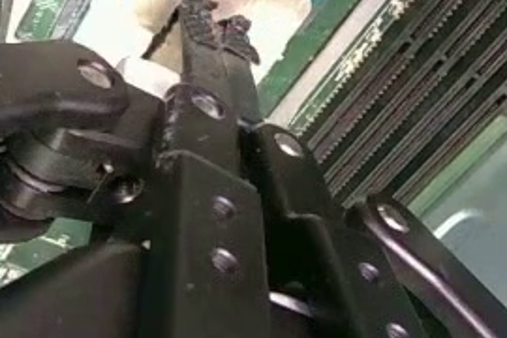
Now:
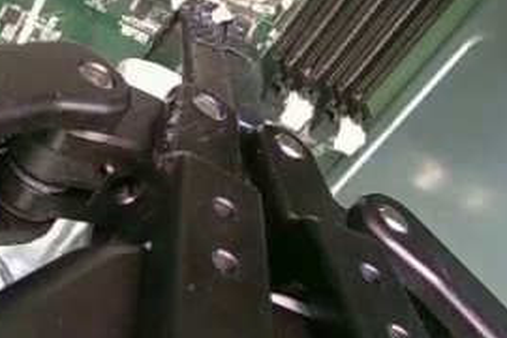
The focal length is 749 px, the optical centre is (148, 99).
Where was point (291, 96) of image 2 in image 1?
hidden
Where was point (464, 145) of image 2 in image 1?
out of view
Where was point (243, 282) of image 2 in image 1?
on the gripper
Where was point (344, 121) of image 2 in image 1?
hidden
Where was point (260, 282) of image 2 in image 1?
on the gripper
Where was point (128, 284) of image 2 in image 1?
on the gripper
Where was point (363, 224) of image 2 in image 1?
on the gripper
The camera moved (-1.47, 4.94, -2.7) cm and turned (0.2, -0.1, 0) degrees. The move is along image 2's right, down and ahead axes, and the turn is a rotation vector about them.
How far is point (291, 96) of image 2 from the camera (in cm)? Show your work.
In image 1: hidden, so can't triangulate
Estimated depth ~ 23.1 cm
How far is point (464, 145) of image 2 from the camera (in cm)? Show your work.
In image 1: out of view, so can't triangulate
Estimated depth ~ 21.1 cm
